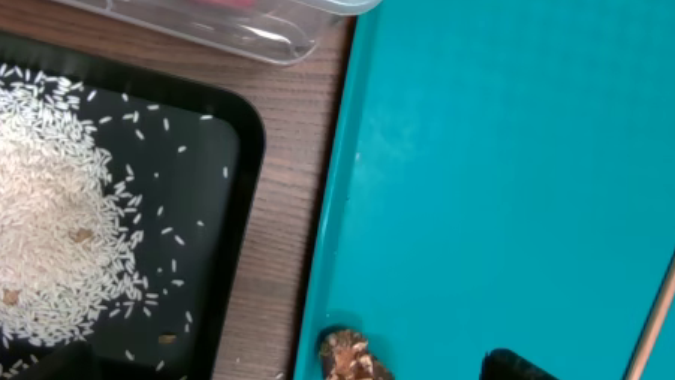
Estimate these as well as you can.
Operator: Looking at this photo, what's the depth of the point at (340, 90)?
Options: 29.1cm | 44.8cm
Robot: 29.1cm
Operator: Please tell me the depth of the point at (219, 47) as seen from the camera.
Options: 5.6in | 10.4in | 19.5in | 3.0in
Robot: 10.4in
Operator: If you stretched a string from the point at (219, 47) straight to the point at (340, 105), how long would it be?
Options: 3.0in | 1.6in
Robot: 3.0in
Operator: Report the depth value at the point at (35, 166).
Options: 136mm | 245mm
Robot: 245mm
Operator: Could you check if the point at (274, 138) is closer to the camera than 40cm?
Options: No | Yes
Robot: Yes
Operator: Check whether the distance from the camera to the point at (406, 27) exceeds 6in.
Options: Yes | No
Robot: Yes
